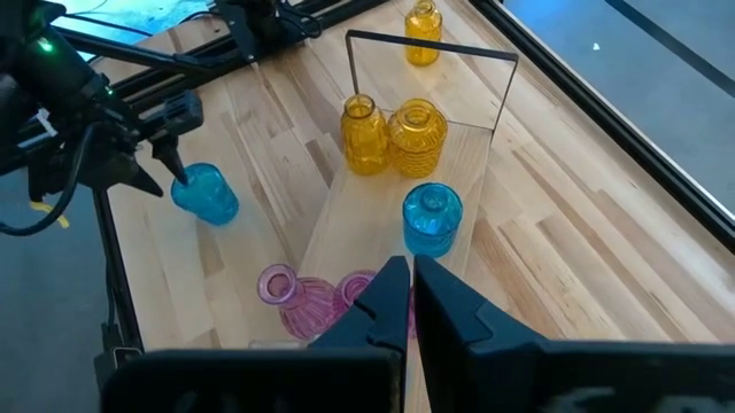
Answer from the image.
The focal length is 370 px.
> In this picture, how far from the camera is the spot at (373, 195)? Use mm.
~503 mm
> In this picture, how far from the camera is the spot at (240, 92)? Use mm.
~665 mm
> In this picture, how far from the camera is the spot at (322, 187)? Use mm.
~566 mm
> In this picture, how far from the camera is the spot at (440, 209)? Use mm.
~383 mm
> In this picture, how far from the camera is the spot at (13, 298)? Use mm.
~623 mm
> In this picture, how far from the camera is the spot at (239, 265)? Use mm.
~524 mm
